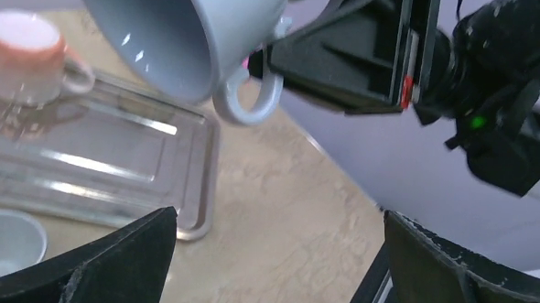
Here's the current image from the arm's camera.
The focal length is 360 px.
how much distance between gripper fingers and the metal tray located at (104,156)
about 43.4 centimeters

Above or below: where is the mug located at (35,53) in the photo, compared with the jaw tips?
above

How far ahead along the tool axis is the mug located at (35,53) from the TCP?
about 30.5 centimeters

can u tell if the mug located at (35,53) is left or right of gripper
left

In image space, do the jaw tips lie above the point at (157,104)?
no

